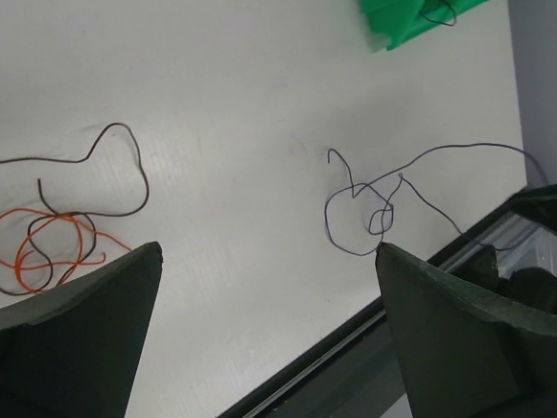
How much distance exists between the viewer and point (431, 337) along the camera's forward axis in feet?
0.324

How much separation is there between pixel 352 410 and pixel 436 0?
54.8cm

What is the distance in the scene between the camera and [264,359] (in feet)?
1.377

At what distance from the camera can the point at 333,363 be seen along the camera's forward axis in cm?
47.5

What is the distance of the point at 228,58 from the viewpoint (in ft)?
1.193

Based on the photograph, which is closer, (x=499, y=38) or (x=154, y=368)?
(x=154, y=368)

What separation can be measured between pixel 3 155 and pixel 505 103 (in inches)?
28.43

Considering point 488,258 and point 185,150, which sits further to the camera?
point 488,258

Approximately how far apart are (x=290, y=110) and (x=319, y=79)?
55mm

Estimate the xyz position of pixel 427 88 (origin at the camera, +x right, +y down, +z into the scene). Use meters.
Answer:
(0.210, -0.170, 0.532)

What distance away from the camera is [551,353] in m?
0.057

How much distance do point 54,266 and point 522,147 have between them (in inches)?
30.03

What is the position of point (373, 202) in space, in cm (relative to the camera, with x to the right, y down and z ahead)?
(12.4, -0.8, 49.3)

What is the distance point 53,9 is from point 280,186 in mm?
252

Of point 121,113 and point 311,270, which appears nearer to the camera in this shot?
point 121,113

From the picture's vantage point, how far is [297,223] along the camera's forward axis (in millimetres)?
428

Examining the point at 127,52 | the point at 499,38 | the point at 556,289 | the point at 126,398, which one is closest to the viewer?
the point at 126,398

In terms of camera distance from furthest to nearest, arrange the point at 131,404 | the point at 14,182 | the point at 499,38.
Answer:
the point at 499,38 → the point at 131,404 → the point at 14,182

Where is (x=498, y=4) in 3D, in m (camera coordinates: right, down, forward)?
(0.358, -0.334, 0.612)

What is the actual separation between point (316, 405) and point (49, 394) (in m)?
0.451

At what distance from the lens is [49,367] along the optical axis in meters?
0.074

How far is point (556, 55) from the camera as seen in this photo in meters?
0.645

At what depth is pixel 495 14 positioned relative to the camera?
60.9 cm
